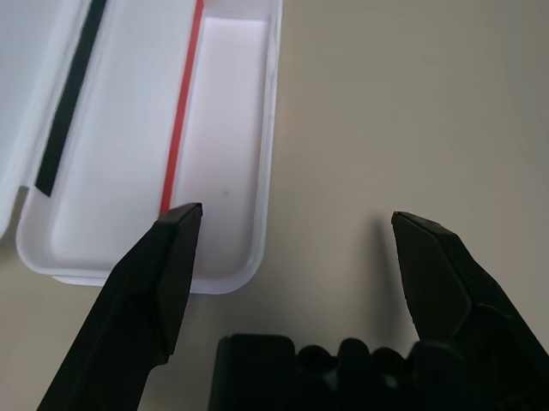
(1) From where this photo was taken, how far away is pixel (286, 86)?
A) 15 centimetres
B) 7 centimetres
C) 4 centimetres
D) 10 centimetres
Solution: A)
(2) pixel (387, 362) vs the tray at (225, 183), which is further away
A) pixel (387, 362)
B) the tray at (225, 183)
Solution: B)
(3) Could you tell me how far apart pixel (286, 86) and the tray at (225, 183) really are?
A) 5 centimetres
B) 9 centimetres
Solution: A)
